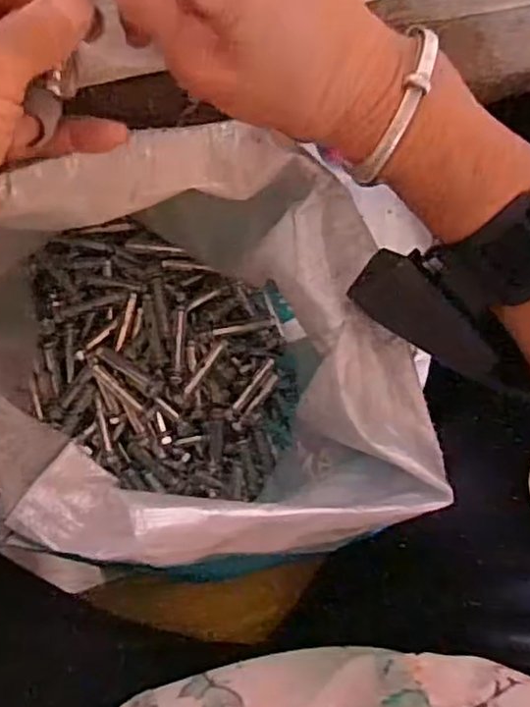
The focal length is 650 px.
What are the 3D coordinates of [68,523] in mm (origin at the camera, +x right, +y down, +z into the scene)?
(-90, 78, 293)

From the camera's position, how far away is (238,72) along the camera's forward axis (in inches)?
8.75

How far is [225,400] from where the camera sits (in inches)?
18.71

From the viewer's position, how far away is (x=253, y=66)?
220 millimetres

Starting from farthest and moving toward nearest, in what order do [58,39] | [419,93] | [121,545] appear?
[121,545] → [419,93] → [58,39]

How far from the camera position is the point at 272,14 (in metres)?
0.209

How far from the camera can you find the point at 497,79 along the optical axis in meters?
0.332

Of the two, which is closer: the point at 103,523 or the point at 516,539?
the point at 103,523

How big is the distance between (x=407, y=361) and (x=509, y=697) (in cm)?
14.6

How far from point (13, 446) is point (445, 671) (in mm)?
215

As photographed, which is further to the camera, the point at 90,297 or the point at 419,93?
the point at 90,297

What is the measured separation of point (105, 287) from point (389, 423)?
26.2 centimetres

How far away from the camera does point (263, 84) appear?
0.738 ft

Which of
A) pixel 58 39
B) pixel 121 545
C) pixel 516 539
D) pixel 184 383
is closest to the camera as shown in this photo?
pixel 58 39

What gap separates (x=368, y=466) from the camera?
0.347 metres

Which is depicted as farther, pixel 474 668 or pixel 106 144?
pixel 474 668

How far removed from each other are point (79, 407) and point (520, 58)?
355mm

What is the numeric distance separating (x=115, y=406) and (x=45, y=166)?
241mm

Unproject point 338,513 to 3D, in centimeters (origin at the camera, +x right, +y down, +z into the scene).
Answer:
(3.1, 6.9, 28.5)

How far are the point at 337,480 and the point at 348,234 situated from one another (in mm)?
133

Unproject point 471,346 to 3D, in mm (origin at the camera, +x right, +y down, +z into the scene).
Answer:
(92, -3, 295)

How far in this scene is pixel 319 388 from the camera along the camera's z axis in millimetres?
315

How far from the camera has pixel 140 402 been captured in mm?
461
